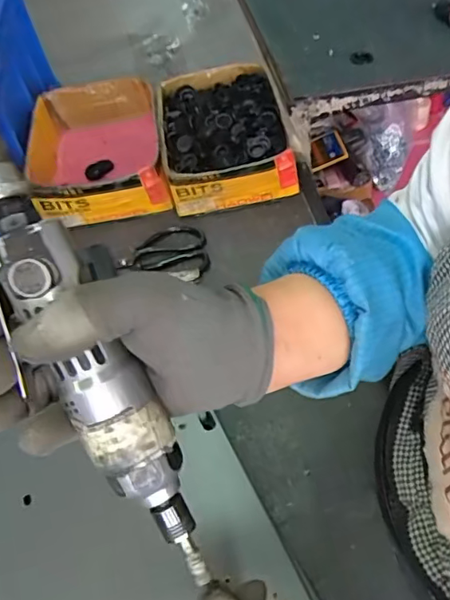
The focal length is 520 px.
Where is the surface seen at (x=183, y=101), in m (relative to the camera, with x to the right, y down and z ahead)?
(-0.059, -0.313, 0.853)

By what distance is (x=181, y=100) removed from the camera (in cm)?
85.8

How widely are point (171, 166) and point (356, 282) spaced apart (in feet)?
1.62

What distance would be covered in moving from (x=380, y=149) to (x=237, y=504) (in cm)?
105.0

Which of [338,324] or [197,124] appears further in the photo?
[197,124]

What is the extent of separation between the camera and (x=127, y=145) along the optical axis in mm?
962

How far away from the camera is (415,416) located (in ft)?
1.28

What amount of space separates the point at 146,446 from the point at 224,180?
510 millimetres

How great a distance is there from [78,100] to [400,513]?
84.6cm

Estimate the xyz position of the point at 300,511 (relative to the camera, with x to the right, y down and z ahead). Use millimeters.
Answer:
(72, 197, 471)

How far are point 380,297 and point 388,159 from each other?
3.833 feet

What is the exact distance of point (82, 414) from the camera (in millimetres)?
268

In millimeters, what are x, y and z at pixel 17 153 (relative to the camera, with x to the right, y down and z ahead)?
(-286, -208, 810)

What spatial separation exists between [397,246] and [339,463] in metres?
0.25

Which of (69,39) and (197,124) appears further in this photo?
(69,39)

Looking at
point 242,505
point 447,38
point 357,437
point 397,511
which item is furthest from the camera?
point 447,38

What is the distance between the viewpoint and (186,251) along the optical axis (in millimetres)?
725

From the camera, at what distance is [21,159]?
32.24 inches

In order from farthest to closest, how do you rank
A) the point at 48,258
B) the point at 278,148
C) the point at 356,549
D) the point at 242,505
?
the point at 278,148 > the point at 242,505 > the point at 356,549 > the point at 48,258

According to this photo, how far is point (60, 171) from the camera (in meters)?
0.95

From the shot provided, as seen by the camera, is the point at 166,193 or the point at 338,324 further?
the point at 166,193

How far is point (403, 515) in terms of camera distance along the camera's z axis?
1.276 ft

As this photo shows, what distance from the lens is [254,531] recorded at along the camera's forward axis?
615 millimetres
